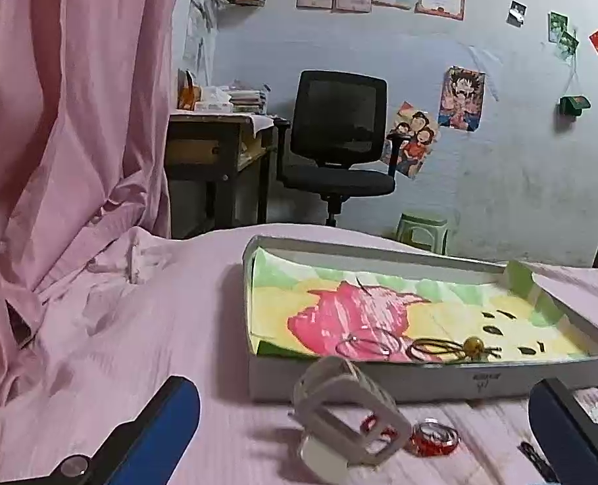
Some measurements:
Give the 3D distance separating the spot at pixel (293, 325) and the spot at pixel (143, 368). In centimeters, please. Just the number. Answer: 13.4
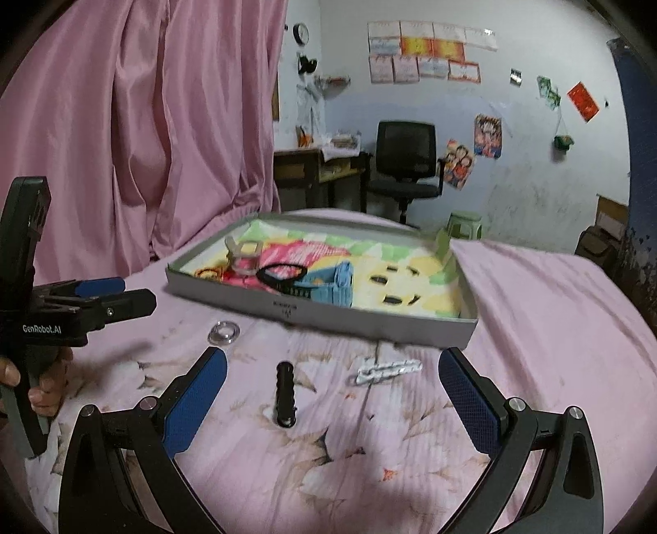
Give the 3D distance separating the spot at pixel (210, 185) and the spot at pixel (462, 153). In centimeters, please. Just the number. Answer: 185.6
